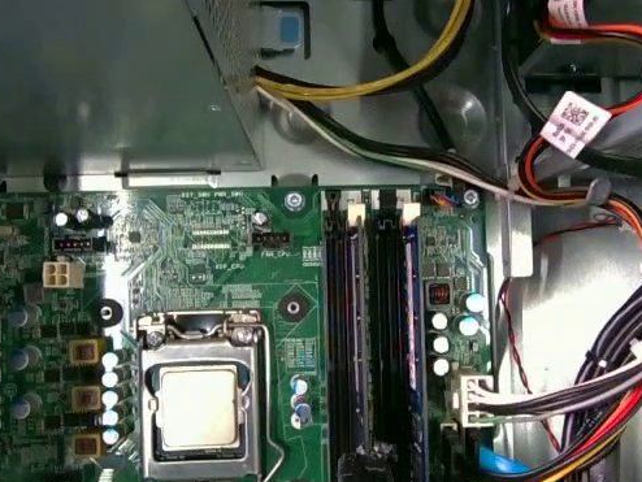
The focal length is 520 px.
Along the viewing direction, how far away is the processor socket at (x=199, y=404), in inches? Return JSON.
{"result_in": 7.9}
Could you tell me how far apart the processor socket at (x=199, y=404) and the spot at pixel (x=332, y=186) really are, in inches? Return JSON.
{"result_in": 4.1}
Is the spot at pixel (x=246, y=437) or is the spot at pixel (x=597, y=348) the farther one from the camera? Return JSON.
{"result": "spot at pixel (x=246, y=437)"}
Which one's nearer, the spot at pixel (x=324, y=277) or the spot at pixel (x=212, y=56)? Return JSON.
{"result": "spot at pixel (x=212, y=56)"}
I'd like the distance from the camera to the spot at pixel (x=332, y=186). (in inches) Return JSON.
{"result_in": 8.5}
